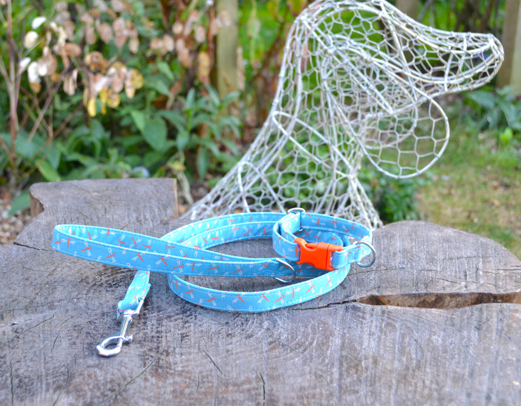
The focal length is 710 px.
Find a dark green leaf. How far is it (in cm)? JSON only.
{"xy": [155, 132], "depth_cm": 143.4}
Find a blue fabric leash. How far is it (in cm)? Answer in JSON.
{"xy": [193, 258], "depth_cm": 85.7}
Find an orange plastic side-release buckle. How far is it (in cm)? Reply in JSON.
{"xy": [317, 254], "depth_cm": 85.8}
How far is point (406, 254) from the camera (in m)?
0.908
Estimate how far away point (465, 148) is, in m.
1.645
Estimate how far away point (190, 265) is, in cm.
84.9
